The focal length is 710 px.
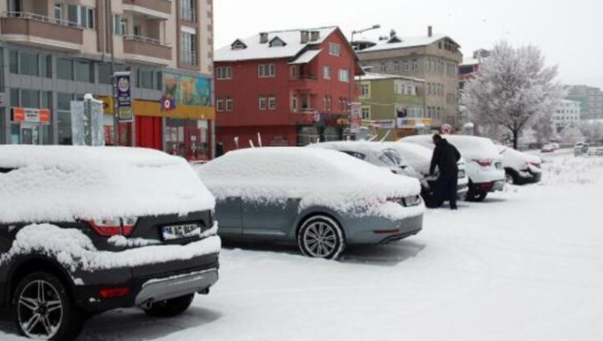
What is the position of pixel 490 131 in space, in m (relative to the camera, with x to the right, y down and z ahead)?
(20.15, -4.14, 75.50)

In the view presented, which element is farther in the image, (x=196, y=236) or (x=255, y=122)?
(x=255, y=122)

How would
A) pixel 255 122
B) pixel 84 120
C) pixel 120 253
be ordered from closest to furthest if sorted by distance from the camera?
pixel 120 253
pixel 84 120
pixel 255 122

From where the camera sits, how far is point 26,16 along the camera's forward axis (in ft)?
105

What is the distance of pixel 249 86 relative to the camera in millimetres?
66188

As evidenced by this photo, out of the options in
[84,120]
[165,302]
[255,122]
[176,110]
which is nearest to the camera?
[165,302]

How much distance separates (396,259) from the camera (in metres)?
9.96

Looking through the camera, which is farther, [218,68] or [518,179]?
[218,68]

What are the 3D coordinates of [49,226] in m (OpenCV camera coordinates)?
(-2.08, 0.46, 5.84)

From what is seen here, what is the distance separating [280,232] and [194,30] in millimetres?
37396

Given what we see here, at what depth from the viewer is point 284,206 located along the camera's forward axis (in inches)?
387

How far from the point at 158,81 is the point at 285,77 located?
961 inches

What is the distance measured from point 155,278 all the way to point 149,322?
942 millimetres

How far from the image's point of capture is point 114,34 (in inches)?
1465

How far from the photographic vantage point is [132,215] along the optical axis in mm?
5832

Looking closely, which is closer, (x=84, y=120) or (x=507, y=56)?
(x=84, y=120)

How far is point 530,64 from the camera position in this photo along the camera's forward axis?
66688 millimetres

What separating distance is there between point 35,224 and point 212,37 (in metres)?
42.2

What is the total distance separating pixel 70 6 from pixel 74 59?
2.69 metres

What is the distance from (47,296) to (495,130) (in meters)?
72.8

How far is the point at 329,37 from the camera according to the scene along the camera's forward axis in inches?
2648

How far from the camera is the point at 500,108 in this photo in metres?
65.4

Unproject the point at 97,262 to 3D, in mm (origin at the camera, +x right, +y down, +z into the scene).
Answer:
(-1632, 737, 5664)
